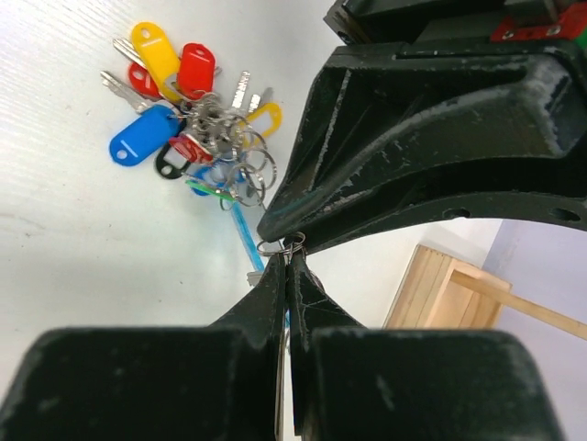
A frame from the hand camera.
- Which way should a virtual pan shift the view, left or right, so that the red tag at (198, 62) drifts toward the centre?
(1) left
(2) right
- (1) left
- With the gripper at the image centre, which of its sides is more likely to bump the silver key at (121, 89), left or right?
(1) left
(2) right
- (1) left
